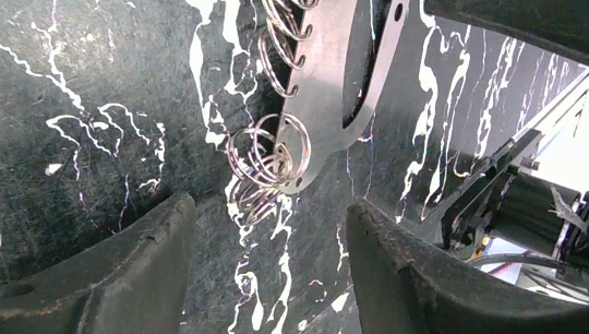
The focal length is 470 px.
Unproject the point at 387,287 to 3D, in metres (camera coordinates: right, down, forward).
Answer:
(0.018, 0.023, 0.093)

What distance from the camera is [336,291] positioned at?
0.259 metres

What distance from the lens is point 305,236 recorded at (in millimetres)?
214

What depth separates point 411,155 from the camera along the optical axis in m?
0.274

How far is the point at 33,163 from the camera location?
108mm

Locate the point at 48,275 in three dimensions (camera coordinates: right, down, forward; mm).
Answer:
(-44, 19, 82)

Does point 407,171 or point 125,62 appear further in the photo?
point 407,171

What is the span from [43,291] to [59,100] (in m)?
0.053

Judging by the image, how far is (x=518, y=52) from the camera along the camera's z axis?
1.198ft

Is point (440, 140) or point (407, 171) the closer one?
point (407, 171)

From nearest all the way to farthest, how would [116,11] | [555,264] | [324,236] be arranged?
[116,11] → [324,236] → [555,264]

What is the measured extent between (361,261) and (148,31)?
8.0cm

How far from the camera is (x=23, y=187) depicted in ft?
0.356

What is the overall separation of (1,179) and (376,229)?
3.39 inches

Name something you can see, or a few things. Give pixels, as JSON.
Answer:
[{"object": "keyring", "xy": [293, 25]}]

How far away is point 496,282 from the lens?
0.080 metres

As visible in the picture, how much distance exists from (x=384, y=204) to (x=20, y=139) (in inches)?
7.92

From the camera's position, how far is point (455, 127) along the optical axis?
1.028 feet
